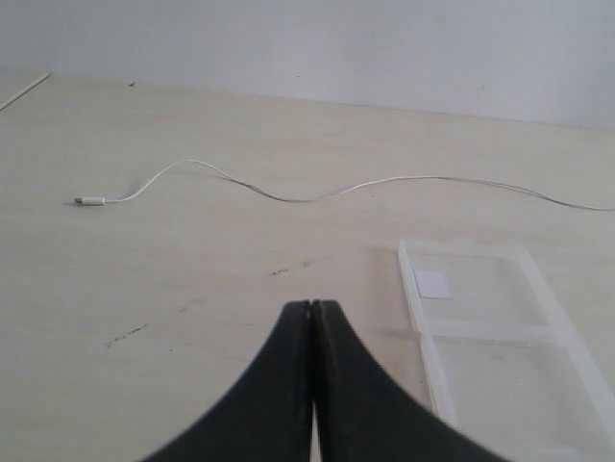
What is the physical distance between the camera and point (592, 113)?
2.223 ft

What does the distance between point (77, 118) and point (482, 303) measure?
502 mm

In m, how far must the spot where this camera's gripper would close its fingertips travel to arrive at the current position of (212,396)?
0.203

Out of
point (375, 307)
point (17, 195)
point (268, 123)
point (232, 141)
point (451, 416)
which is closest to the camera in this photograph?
point (451, 416)

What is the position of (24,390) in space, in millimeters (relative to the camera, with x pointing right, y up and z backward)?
(-170, -109, -288)

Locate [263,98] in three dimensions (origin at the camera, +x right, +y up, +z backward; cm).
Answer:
(-6.1, 16.1, -68.5)

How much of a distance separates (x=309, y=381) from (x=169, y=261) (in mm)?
316

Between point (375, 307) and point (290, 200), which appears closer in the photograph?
point (375, 307)

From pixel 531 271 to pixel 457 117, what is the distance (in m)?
0.327

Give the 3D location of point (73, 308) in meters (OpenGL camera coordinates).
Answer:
(-0.166, -0.071, -0.342)

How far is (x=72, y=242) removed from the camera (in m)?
0.399

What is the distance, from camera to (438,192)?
0.515 meters

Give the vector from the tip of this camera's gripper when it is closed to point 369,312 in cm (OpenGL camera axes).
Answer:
(4.7, -4.7, -24.4)

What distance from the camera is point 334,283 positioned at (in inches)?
15.18

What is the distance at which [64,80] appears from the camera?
67.7 centimetres

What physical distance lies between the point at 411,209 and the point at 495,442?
0.242 metres

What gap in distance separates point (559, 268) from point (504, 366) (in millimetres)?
141

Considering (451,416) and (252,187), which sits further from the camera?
(252,187)

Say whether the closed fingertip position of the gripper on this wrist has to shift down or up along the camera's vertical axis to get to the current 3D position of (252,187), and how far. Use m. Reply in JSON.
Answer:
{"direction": "up", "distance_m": 0.055}

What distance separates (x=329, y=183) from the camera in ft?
1.681

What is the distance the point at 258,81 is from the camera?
67.4 centimetres

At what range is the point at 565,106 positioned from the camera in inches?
26.54

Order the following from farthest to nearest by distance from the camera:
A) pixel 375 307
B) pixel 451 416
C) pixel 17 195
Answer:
pixel 17 195, pixel 375 307, pixel 451 416

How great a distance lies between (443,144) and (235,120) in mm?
271

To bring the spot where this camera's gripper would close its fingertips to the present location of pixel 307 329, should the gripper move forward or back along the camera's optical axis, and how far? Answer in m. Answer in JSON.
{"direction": "back", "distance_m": 0.021}

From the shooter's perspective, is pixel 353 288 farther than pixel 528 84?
No

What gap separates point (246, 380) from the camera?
0.080 meters
